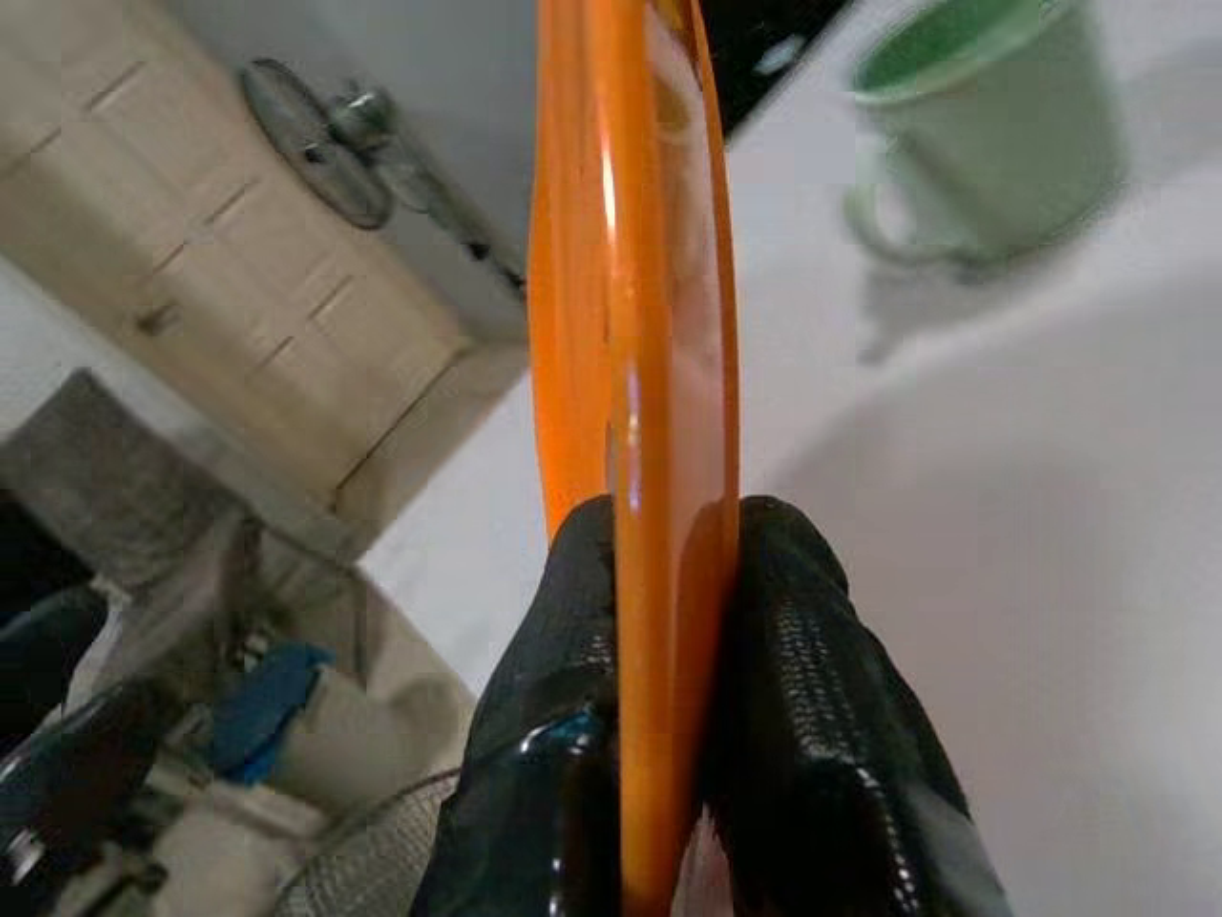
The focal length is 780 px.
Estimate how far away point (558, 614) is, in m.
0.068
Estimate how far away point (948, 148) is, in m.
0.262
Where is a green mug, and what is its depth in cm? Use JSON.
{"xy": [986, 94], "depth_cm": 24.9}
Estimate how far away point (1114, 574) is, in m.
0.196
